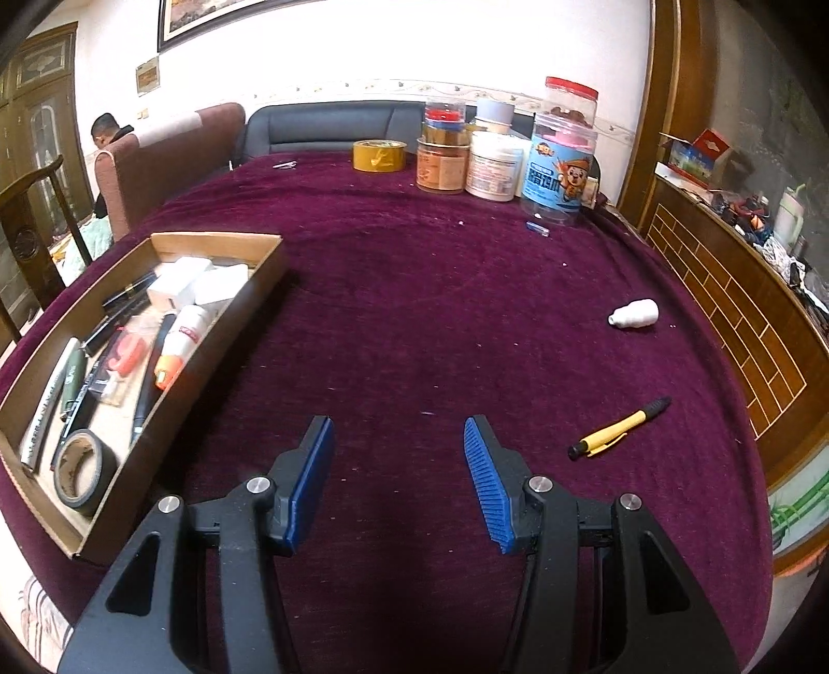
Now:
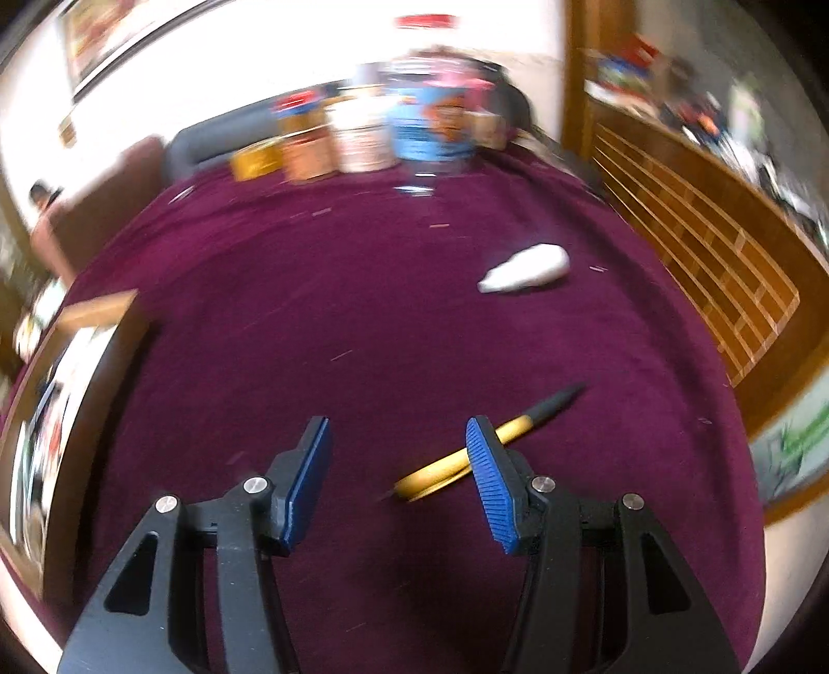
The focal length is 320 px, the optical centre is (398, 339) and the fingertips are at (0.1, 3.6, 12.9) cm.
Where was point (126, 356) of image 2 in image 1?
[256, 301]
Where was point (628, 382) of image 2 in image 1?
[692, 406]
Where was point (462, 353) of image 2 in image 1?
[598, 363]
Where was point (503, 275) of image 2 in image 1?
[622, 315]
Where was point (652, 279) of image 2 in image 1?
[708, 340]
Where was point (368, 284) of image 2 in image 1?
[520, 295]
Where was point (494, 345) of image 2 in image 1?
[614, 363]
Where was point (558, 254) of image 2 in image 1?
[654, 308]
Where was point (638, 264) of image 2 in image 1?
[700, 328]
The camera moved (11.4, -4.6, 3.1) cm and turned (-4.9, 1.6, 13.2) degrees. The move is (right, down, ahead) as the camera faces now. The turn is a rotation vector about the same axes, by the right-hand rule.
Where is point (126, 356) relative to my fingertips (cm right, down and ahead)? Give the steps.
Match in image 1: (256, 301)
Lens distortion: too large to triangulate
Depth by eye ≈ 21.4 cm
Right of the camera ≈ -25.0 cm
Down from the camera ≈ 1.5 cm
Offset = (right, down, depth) - fingertips = (-25.0, 1.5, 21.4) - (0.1, 3.6, 12.9) = (-25.1, -2.1, 8.5) cm
Is that point where the fingertips would close? no
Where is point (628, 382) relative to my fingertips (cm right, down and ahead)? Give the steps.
Match in image 1: (692, 406)
Lens distortion: too large to triangulate
Depth by eye ≈ 16.8 cm
Right of the camera ≈ 15.0 cm
Down from the camera ≈ 2.8 cm
Offset = (right, down, depth) - fingertips = (15.0, 2.8, 16.8) - (0.1, 3.6, 12.9) = (14.9, -0.8, 3.9) cm
Is that point where the fingertips would close? no
